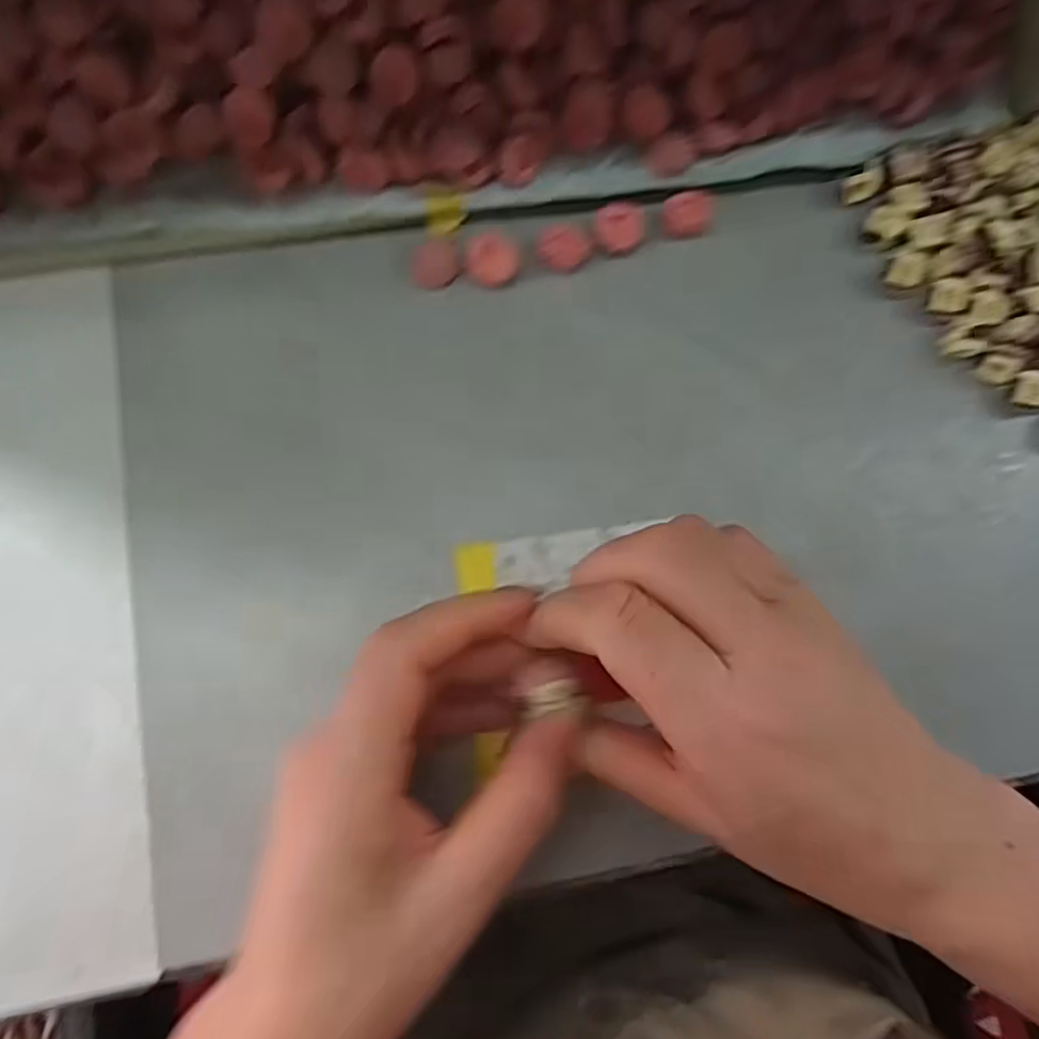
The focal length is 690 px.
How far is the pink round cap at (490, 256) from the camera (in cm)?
28.8
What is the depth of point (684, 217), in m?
0.30
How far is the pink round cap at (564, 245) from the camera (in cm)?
29.1
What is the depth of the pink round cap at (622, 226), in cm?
29.5
